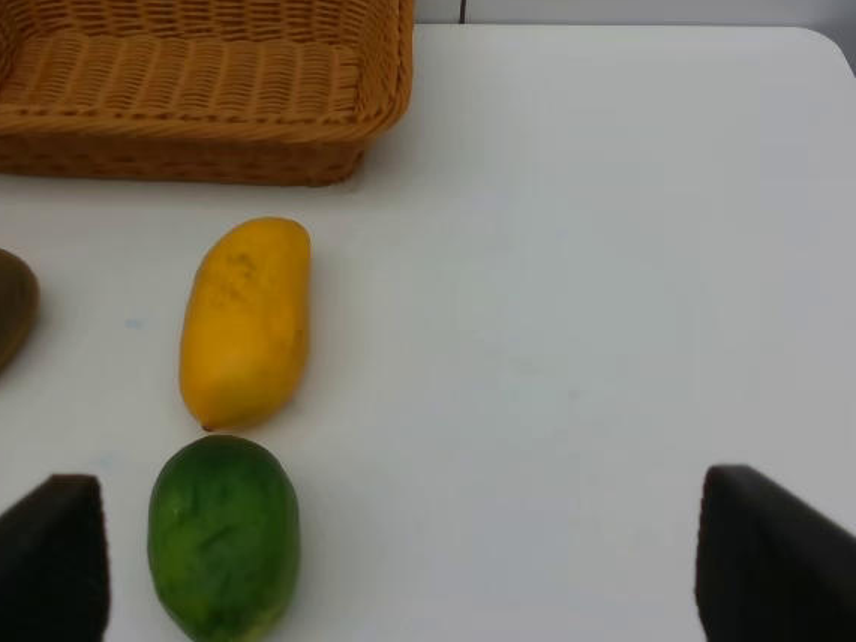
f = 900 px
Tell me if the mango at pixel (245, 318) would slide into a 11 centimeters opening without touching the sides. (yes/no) Yes
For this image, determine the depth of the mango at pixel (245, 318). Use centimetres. Around 40.6 centimeters
